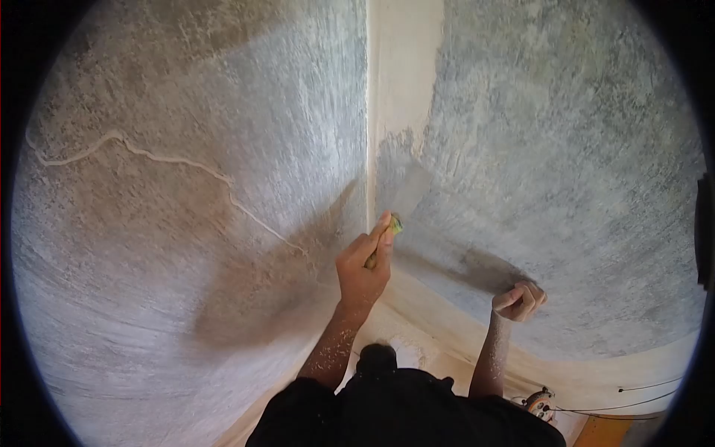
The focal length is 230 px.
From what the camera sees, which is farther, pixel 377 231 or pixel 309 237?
pixel 309 237

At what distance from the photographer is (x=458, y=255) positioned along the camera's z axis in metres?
0.41

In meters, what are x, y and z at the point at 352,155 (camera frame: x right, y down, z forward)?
(-0.015, -0.110, 0.317)

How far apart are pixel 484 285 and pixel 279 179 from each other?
432 millimetres

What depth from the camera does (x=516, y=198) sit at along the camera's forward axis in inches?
8.91

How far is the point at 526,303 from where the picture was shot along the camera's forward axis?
0.910ft

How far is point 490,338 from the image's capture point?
1.238ft

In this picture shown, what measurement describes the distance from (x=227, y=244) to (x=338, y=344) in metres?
0.24

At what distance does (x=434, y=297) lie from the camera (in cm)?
68.3

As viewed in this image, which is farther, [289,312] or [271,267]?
[289,312]

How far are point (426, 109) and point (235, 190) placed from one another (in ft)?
0.70

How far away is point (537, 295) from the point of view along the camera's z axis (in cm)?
27.2

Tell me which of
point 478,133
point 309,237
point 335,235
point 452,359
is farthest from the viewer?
point 452,359

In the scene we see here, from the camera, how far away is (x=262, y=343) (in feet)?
1.50

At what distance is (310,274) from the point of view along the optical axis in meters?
0.45

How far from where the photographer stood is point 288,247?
0.32 m

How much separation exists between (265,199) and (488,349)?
1.569 ft

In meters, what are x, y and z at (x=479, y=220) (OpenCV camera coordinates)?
(0.169, -0.016, 0.304)

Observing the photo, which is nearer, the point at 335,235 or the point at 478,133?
the point at 478,133

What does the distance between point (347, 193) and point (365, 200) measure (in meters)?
0.10

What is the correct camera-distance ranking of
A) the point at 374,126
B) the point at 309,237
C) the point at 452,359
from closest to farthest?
the point at 374,126 < the point at 309,237 < the point at 452,359

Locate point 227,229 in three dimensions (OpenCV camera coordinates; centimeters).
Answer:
(-13.5, -0.2, 20.1)

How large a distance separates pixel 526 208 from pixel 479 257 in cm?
16.0
